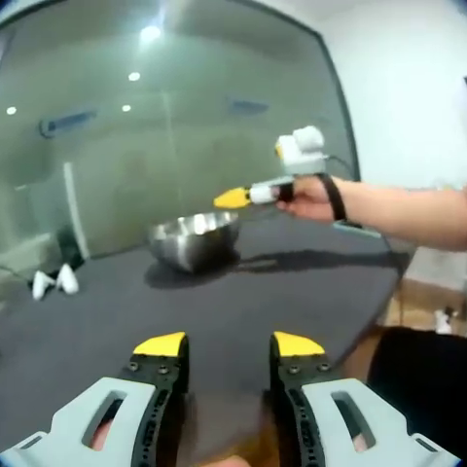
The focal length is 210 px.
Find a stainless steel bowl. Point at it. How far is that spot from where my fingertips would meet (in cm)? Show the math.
Where the fingertips would meet: at (225, 315), depth ≈ 12.4 cm
Stainless steel bowl: at (197, 242), depth ≈ 32.4 cm
Forward = object depth - fingertip depth = 32.4 - 12.4 = 20.0 cm
Right of the fingertips ≈ -4.9 cm
Down from the fingertips ≈ -4.0 cm
Straight-line distance = √(forward² + right² + down²) = √(20.0² + (-4.9)² + (-4.0)²) = 21.0 cm
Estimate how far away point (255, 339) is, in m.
0.20
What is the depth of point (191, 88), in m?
0.71
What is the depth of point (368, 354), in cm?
26.8
